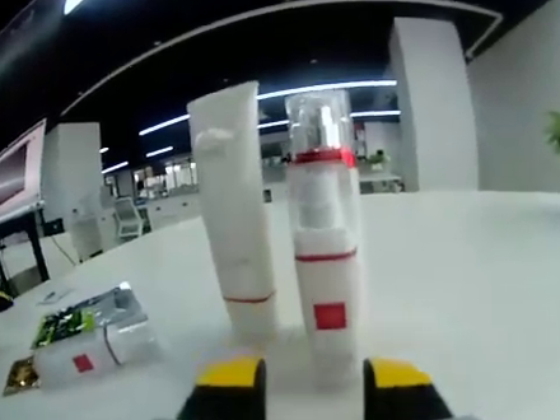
Input: The tall tube at pixel 322,173 is how far from the white tube at pixel 224,116? A rough figure will do.
Output: 10 centimeters.
Input: Which object, the white tube at pixel 224,116 or the tall tube at pixel 322,173, has more distance to the camera?
Output: The white tube.
Input: How far should the jaws open to grab the tall tube at pixel 322,173? A rough figure will do.
Output: 3 centimeters.
